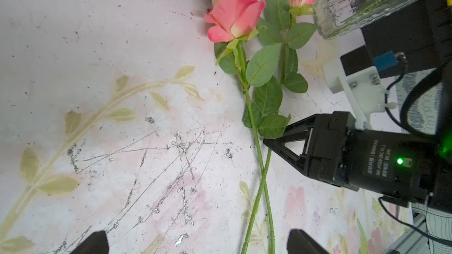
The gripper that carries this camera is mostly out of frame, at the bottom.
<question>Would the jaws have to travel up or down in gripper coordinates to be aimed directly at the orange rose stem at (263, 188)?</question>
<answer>Down.</answer>
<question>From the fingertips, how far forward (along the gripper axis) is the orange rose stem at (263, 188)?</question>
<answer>14.6 centimetres.</answer>
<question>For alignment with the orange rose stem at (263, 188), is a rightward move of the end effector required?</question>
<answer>Yes.</answer>
